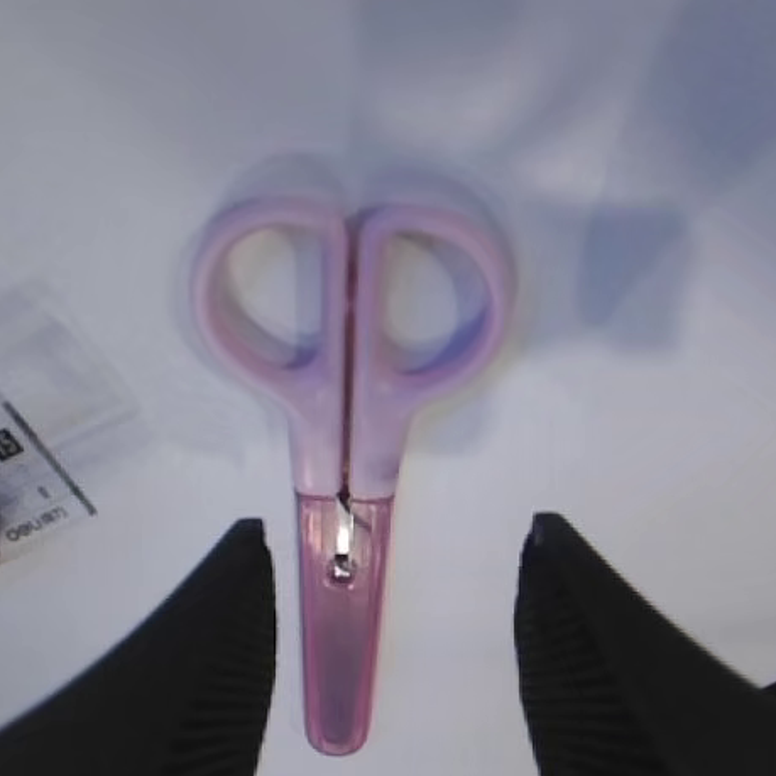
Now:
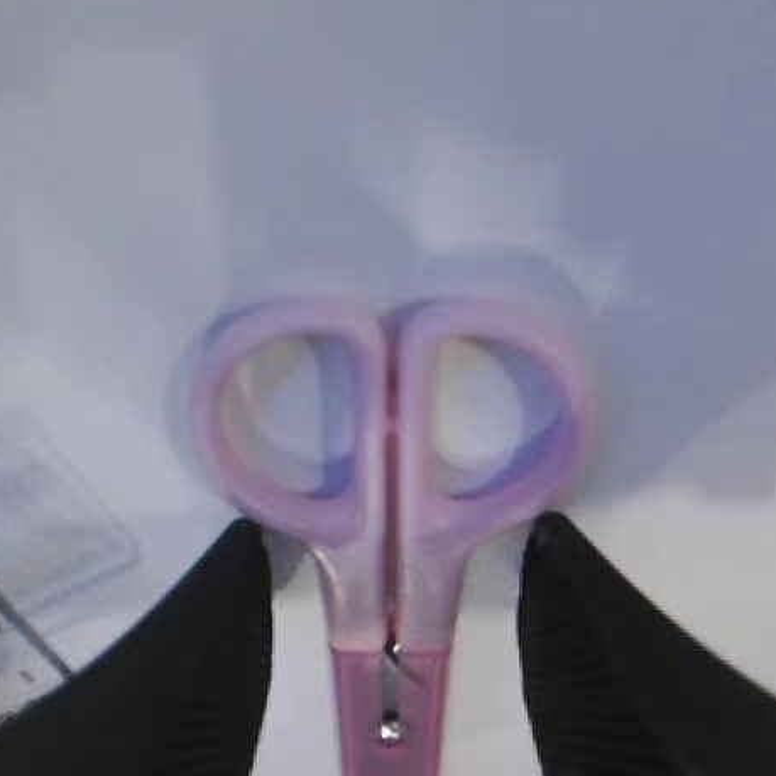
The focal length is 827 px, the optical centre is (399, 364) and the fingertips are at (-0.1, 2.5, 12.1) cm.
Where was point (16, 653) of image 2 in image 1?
[36, 471]
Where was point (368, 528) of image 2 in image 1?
[329, 392]
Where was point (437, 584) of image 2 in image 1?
[384, 441]
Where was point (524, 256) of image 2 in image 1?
[458, 167]
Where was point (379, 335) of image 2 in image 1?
[343, 231]
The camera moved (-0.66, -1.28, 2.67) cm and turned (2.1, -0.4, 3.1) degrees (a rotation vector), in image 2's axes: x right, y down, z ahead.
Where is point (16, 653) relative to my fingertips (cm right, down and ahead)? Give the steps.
Same point in image 1: (36, 471)
Lens distortion: small
Corrected for the turn = (36, 471) rotated by (-2.1, 0.4, -3.1) degrees = (48, 521)
Disparity in y = 521 - 653 = -132 px
Pixels from centre = 521 - 364 = 157 px
Depth = (focal length · move down - pixels from centre · move ahead) / disparity = (827 · (-1.28) - 157 · 2.67) / (-132) = (-1058.56 - 419.19) / (-132) = -1477.75 / (-132) = 11.2 cm
Right of the camera = (x - centre x) · depth / focal length = (16 - 399) · 11.2 / 827 = -5.2 cm
Down from the camera = (y - centre y) · depth / focal length = (653 - 364) · 11.2 / 827 = 3.9 cm
From the fingertips = (right, down, depth) - fingertips = (-5.2, 3.9, 11.2) - (-0.1, 2.5, 12.1) = (-5.1, 1.4, -0.9) cm
Between the fingers? no
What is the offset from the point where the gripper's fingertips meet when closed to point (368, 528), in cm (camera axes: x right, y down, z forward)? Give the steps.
Same point in image 1: (329, 392)
Lens distortion: small
Corrected for the turn = (329, 392) rotated by (-2.1, 0.4, -3.1) degrees = (337, 426)
Disparity in y = 426 - 528 = -102 px
Pixels from centre = 426 - 364 = 62 px
Depth = (focal length · move down - pixels from centre · move ahead) / disparity = (827 · (-1.28) - 62 · 2.67) / (-102) = (-1058.56 - 165.54) / (-102) = -1224.1 / (-102) = 12.0 cm
Right of the camera = (x - centre x) · depth / focal length = (368 - 399) · 12.0 / 827 = -0.4 cm
Down from the camera = (y - centre y) · depth / focal length = (528 - 364) · 12.0 / 827 = 2.4 cm
From the fingertips = (right, down, depth) - fingertips = (-0.4, 2.4, 12.0) - (-0.1, 2.5, 12.1) = (-0.3, -0.1, -0.1) cm
Between the fingers? yes
